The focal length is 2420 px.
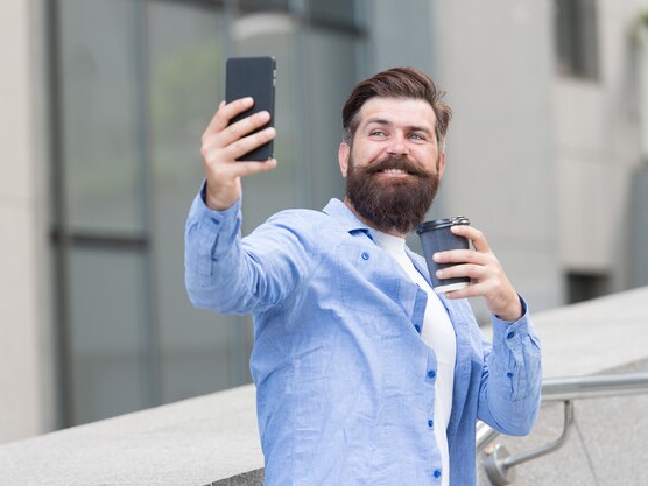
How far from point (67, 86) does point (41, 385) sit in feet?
8.38

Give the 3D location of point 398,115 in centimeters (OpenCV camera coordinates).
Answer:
(16, -28, 535)

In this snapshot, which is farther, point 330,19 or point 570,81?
point 570,81

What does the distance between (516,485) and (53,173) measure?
38.5ft

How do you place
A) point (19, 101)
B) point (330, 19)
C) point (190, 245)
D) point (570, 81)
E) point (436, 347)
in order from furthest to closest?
1. point (570, 81)
2. point (330, 19)
3. point (19, 101)
4. point (436, 347)
5. point (190, 245)

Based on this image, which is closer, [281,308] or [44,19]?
[281,308]

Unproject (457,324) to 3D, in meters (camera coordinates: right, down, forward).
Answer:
(0.30, 0.19, 5.52)

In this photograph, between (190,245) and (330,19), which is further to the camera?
(330,19)

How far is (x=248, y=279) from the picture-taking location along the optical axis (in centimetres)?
458

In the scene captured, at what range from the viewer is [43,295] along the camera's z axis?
63.4 ft

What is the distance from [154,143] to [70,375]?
2664mm

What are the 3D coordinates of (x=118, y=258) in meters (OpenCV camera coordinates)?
(-1.75, 0.13, 20.52)

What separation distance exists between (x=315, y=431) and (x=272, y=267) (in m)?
0.34

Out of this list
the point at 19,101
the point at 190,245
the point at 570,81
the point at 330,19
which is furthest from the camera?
the point at 570,81

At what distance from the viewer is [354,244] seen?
518 centimetres

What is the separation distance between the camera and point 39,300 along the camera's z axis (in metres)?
19.2

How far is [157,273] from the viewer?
2097 cm

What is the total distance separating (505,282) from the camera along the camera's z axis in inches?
199

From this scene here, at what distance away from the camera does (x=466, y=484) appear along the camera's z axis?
5.43m

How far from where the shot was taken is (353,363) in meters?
4.94

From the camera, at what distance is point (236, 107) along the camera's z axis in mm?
4393

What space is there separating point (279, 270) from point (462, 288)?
38 centimetres

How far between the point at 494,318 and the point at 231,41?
57.0 ft
